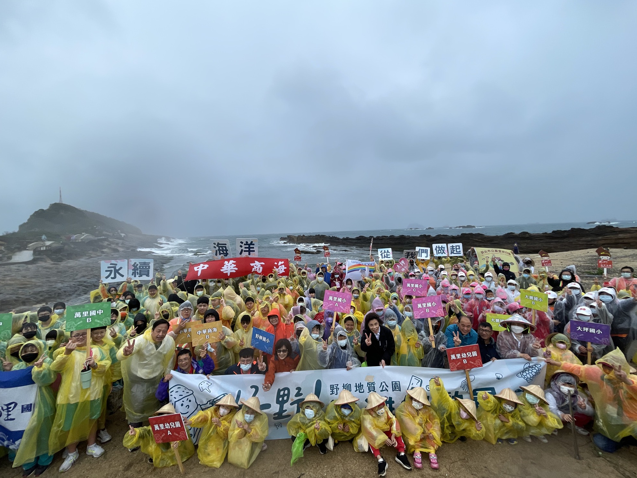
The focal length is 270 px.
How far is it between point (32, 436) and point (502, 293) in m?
9.90

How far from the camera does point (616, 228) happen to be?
163 feet

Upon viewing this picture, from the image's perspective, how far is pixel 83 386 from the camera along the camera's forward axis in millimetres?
3711

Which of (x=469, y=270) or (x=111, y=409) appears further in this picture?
(x=469, y=270)

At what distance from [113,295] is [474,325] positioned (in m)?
11.5

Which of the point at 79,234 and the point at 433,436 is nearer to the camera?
the point at 433,436

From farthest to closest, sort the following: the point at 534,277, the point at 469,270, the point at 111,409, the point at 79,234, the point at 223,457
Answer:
1. the point at 79,234
2. the point at 469,270
3. the point at 534,277
4. the point at 111,409
5. the point at 223,457

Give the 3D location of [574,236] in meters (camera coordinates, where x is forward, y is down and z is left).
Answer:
(45.30, -0.25, -42.26)

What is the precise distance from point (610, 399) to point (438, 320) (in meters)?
2.67

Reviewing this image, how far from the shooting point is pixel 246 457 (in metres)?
3.63

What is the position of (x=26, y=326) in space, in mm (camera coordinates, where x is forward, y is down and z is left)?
(4801, 1568, 5217)

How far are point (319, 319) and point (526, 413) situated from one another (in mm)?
4037

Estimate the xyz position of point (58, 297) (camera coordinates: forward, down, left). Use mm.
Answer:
(18707, 4106, 18058)

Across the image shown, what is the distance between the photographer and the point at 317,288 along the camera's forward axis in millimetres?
10663

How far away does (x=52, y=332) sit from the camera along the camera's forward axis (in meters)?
4.98

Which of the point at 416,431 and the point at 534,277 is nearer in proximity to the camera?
the point at 416,431

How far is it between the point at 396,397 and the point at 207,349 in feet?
10.5

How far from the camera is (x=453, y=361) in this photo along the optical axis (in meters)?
4.10

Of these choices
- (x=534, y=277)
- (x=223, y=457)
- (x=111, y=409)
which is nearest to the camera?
(x=223, y=457)

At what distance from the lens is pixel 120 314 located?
6.51 metres

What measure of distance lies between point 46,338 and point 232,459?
13.8 feet

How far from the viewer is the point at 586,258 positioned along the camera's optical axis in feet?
79.1

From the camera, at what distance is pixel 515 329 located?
4743 mm
